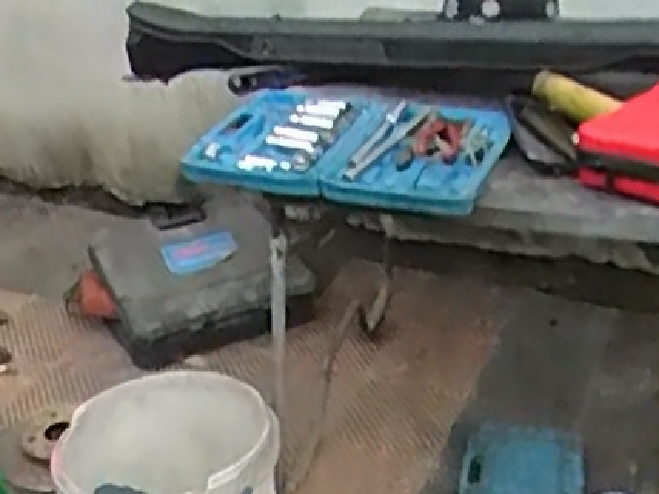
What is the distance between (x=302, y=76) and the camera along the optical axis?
154.9 centimetres

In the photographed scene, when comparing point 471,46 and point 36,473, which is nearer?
point 471,46

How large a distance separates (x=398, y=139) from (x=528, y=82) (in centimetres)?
19.5

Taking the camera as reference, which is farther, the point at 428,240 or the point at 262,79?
the point at 428,240

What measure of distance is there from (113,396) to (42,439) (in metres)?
0.306

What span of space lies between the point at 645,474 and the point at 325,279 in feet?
2.651

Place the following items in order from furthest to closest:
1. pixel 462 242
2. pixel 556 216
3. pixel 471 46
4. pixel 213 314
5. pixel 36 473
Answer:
pixel 462 242
pixel 213 314
pixel 36 473
pixel 471 46
pixel 556 216

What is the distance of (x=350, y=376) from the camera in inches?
77.15

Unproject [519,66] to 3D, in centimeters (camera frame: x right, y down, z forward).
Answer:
(25.8, -24.4, 140.5)

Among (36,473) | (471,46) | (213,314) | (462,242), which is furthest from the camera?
(462,242)

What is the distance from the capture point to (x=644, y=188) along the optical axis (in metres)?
1.184

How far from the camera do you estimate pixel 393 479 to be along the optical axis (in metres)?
1.709

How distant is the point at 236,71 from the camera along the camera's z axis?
1562mm

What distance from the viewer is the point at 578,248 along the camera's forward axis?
2262 millimetres

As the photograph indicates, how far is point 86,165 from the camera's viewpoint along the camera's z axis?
268.6 cm

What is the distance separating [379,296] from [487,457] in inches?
21.15

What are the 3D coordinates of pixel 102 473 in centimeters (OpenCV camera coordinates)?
(-35.0, 34.9, 154.6)

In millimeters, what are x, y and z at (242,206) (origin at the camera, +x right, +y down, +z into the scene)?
(-173, -79, 2027)

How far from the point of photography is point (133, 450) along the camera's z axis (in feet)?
5.052

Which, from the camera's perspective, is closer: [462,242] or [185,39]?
[185,39]

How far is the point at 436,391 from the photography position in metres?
1.956

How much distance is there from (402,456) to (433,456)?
0.055m

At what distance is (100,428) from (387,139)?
62.4cm
